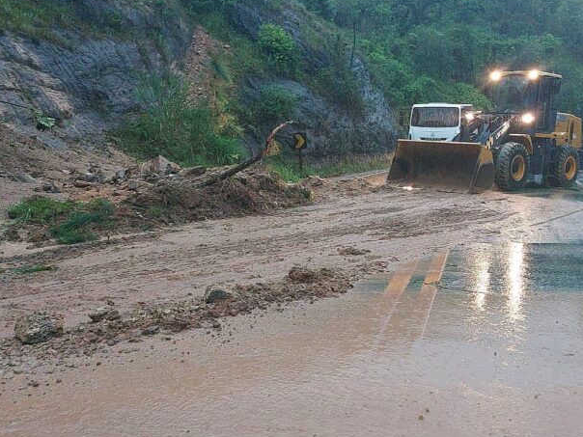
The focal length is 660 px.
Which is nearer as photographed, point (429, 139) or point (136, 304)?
point (136, 304)

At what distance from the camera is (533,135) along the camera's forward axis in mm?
20198

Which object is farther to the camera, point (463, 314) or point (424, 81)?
point (424, 81)

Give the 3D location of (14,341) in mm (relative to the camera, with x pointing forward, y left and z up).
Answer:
(5442, 2254, -1007)

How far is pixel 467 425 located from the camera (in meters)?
4.06

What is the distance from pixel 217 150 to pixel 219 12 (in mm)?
12237

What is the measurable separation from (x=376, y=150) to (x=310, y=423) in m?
32.1

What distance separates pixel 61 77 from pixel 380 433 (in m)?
19.5

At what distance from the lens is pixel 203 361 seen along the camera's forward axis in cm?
515

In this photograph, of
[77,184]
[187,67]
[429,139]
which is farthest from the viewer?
[187,67]

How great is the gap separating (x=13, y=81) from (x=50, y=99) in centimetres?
124

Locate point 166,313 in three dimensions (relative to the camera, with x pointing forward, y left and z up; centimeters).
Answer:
(619, 116, -88)

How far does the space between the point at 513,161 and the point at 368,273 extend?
12.4 metres

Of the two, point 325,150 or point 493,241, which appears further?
point 325,150

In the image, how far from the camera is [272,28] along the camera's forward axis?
32.0 meters

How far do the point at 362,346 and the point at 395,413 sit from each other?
1248 mm

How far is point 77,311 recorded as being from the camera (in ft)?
20.9

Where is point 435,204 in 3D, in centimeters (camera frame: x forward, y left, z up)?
(1535, -336, 34)

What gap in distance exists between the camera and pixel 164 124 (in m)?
22.1

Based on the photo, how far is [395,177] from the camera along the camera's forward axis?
19.8m

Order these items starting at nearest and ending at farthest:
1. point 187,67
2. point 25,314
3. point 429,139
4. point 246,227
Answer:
point 25,314, point 246,227, point 429,139, point 187,67

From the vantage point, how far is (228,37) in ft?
104

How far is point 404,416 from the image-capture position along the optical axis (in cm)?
421
